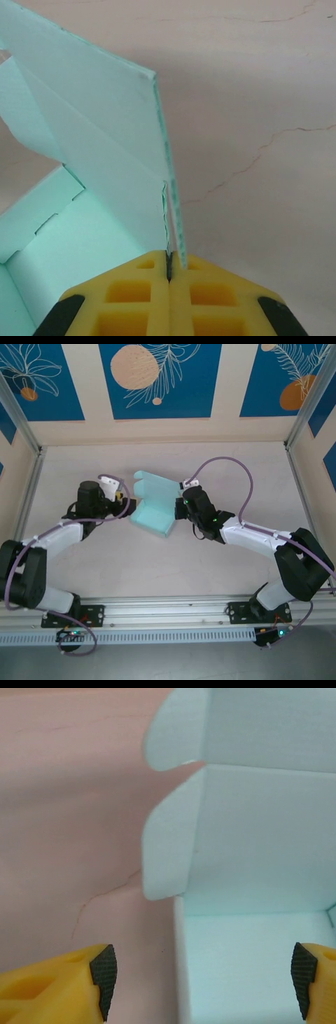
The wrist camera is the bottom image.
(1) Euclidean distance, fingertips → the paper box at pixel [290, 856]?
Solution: around 12.0cm
